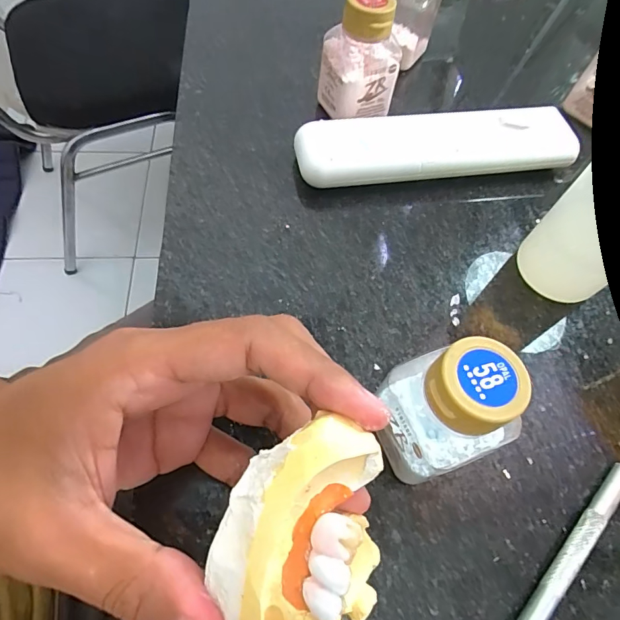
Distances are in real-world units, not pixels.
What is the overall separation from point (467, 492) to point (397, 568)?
1.75 inches

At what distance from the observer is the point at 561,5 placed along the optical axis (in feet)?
1.920

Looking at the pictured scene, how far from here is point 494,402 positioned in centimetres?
13.1

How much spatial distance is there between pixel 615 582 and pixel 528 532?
0.119 feet

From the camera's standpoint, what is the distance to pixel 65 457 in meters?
0.123

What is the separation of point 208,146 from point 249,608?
252 millimetres

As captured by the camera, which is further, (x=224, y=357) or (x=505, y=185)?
(x=505, y=185)

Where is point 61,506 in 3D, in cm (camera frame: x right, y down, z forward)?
(-7.0, 5.5, 11.8)

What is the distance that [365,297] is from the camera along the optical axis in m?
0.229

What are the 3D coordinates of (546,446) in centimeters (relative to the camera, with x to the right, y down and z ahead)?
(11.1, 6.4, 19.7)

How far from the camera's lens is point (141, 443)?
162mm

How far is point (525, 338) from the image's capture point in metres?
0.223

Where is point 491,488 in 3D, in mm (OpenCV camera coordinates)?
(80, 79, 185)

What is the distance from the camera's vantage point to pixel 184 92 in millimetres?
300

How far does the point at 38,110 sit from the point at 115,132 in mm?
133

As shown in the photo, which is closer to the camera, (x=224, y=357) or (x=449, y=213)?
(x=224, y=357)

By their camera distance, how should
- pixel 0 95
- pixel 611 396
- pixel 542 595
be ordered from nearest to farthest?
pixel 542 595 < pixel 611 396 < pixel 0 95

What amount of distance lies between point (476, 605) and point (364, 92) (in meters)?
0.276

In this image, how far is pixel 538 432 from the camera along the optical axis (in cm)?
20.0

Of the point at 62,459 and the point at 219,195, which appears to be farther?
the point at 219,195

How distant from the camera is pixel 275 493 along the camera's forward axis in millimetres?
109

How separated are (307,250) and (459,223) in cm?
9.7

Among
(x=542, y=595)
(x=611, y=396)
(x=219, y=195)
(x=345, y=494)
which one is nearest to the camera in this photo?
(x=345, y=494)
